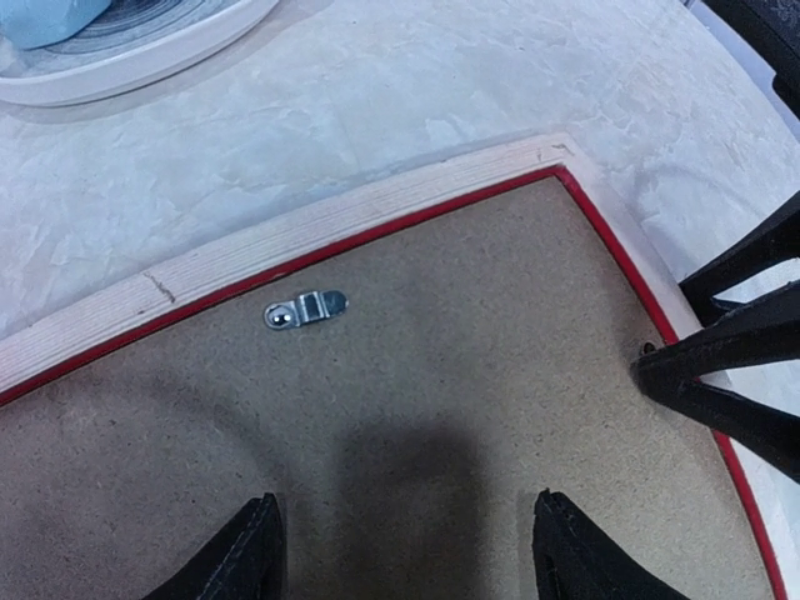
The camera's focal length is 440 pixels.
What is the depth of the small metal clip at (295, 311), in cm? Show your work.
Actual size: about 2.5 cm
Edge pixels: (265, 320), (345, 297)
Size in pixels = sqrt((345 - 265)^2 + (320 - 297)^2) = 83 px
Depth = focal length * actual size / size in pixels = 440 * 2.5 / 83 = 13.3 cm
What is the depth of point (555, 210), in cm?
15.8
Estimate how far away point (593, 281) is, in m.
0.15
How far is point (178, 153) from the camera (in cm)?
14.7
